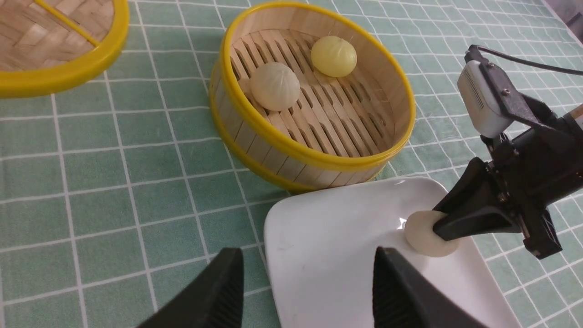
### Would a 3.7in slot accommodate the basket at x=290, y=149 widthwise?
No.

